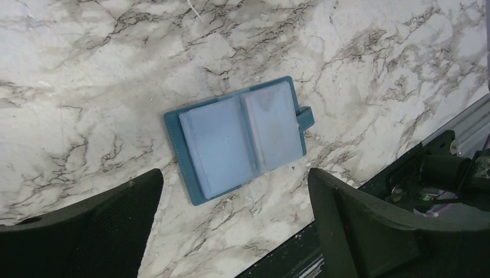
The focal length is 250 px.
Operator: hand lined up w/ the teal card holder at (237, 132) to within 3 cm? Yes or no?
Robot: No.
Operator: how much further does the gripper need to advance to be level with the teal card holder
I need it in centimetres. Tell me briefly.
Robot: Close to 10.0 cm.
